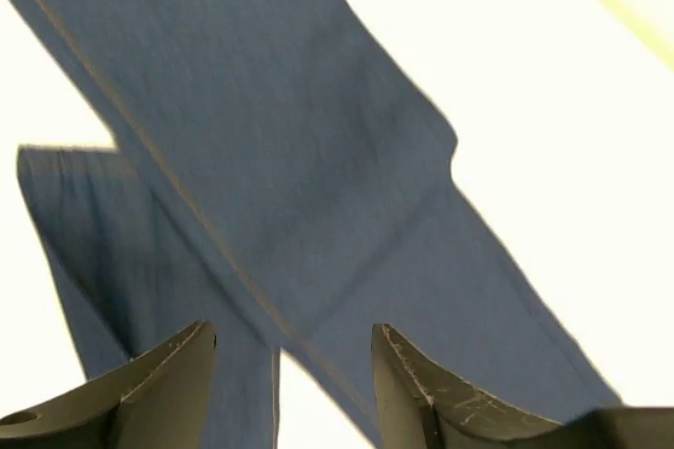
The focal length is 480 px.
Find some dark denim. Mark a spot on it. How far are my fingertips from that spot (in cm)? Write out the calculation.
Where the fingertips would meet: at (290, 333), depth ≈ 14.9 cm
Dark denim: at (277, 202), depth ≈ 31.2 cm
Forward = object depth - fingertip depth = 31.2 - 14.9 = 16.3 cm
Right of the fingertips ≈ -1.4 cm
Down from the fingertips ≈ -6.8 cm
Straight-line distance = √(forward² + right² + down²) = √(16.3² + (-1.4)² + (-6.8)²) = 17.7 cm
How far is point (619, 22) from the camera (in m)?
0.348
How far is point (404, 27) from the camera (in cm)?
30.6
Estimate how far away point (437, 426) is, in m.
0.073
